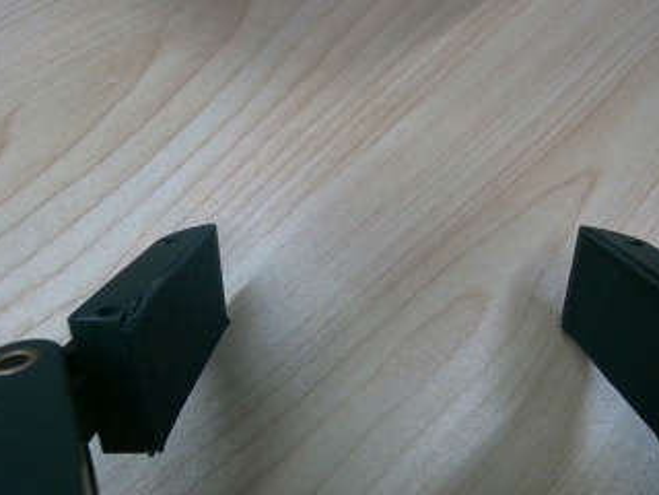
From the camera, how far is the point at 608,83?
13.0 centimetres
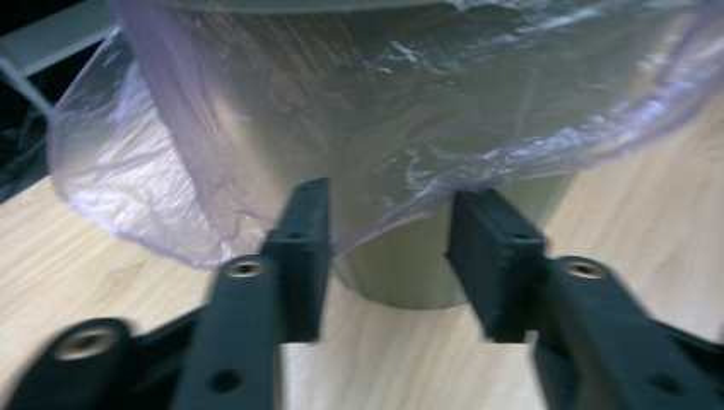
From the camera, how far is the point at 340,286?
24.3 centimetres
